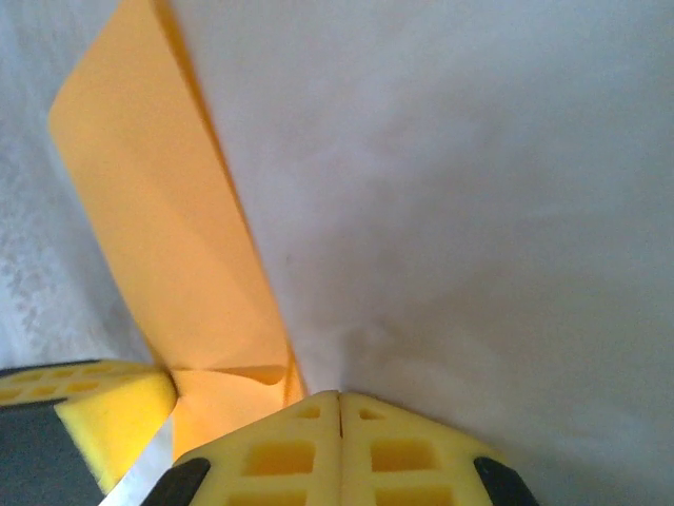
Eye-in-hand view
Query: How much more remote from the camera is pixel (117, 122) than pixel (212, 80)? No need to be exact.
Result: 0.04m
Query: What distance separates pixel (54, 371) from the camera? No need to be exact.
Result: 0.16m
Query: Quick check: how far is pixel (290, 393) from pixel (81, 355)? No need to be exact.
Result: 0.23m
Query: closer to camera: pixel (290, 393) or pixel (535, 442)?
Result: Pixel (535, 442)
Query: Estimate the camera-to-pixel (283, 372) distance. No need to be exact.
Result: 0.11m
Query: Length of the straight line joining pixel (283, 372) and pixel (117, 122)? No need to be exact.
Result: 0.10m
